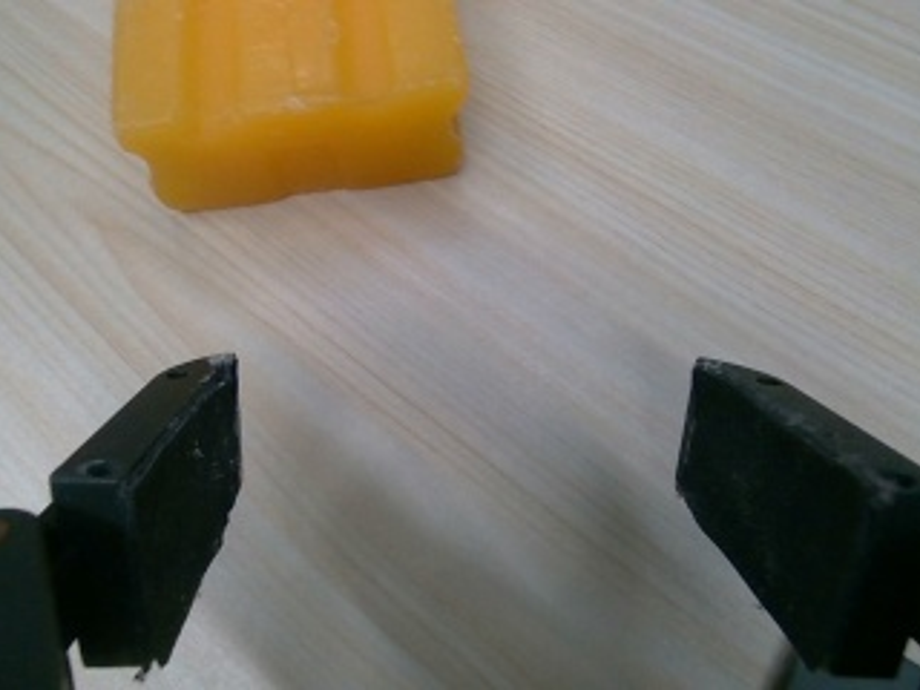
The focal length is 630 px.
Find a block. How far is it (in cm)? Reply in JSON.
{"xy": [294, 87], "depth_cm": 11.9}
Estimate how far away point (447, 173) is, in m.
0.143
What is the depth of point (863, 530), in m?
0.062
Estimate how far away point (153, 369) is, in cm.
13.2
